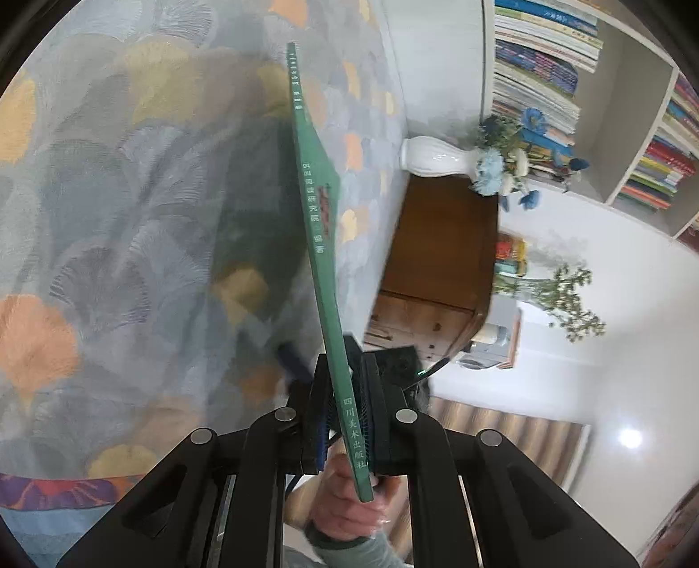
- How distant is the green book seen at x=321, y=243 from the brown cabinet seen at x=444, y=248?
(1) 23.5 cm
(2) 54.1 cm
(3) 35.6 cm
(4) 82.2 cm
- 2
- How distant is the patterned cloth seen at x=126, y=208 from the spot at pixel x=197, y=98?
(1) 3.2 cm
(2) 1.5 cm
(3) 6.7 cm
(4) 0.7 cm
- 3
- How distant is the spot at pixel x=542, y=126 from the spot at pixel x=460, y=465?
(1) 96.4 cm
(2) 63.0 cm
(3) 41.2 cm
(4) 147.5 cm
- 2
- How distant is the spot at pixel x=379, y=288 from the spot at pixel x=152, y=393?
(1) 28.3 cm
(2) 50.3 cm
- 2
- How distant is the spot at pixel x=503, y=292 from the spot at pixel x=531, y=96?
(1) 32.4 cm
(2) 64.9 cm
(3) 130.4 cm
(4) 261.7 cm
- 2
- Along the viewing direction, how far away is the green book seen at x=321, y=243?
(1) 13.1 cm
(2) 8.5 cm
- 2
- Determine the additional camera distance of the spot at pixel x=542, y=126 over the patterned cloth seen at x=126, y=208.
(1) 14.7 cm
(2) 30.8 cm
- 2
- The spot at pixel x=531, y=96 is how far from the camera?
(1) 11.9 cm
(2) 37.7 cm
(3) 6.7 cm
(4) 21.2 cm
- 2
